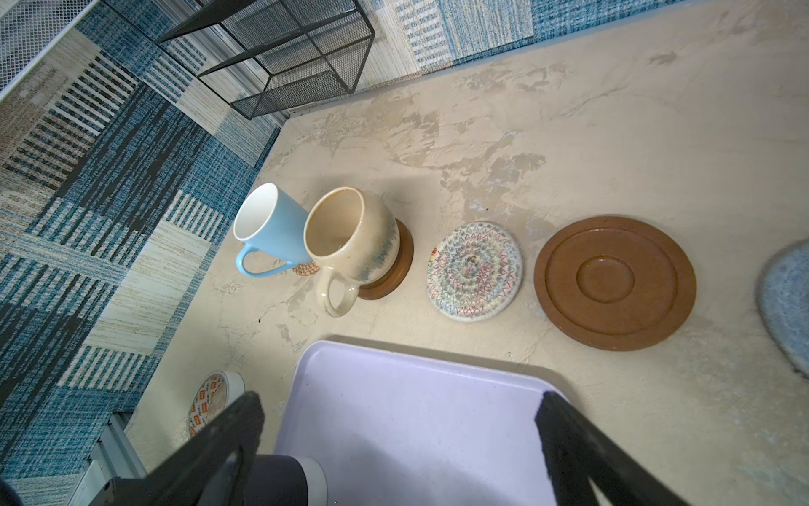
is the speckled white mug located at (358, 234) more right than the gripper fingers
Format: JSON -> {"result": false}
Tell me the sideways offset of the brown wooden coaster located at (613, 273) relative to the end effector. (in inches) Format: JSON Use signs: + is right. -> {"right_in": 7.1}
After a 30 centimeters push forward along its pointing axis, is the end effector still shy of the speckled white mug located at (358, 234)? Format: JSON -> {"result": false}
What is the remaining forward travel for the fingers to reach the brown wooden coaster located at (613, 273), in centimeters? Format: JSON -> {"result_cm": 14.8}
